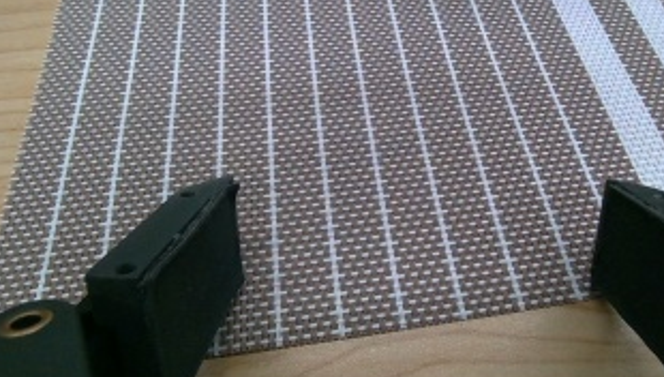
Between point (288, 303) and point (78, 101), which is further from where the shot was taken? Point (78, 101)
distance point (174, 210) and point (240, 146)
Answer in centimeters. 4 cm
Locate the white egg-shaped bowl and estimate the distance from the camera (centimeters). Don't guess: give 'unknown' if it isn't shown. unknown
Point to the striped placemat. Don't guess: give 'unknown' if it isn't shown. (373, 116)
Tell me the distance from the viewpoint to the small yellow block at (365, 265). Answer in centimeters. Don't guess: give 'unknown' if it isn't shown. unknown
